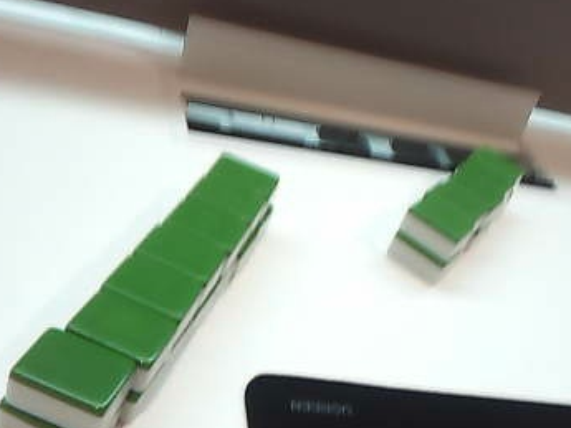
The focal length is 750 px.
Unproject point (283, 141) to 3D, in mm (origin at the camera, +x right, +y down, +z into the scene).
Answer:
(-1, -62, 639)

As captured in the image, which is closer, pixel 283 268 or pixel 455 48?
pixel 283 268

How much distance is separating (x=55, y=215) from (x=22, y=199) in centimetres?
2.3

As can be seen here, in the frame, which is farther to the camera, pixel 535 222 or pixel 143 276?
pixel 535 222

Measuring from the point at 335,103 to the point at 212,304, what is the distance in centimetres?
32.5

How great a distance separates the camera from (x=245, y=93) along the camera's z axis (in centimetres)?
68.4

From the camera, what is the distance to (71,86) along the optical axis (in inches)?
23.68

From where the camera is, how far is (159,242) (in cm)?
41.5

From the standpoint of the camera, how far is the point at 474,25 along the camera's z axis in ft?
2.388

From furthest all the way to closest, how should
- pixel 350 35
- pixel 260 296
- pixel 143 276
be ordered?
pixel 350 35 → pixel 260 296 → pixel 143 276

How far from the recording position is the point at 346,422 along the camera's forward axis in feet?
1.328

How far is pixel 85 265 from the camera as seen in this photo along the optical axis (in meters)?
0.446

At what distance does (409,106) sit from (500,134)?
4.57 inches

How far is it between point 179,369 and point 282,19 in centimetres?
38.8

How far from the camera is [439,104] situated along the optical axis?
0.745 metres

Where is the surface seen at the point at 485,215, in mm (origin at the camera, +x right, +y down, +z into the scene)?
(153, 1, 564)

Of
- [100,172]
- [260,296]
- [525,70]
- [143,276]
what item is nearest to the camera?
[143,276]

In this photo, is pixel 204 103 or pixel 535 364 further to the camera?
pixel 204 103

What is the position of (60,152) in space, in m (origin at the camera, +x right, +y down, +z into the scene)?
(-0.153, -0.042, 0.527)

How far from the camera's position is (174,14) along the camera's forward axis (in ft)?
2.195

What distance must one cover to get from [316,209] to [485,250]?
146 mm

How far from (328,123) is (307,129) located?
0.031 metres

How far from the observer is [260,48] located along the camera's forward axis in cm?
66.9
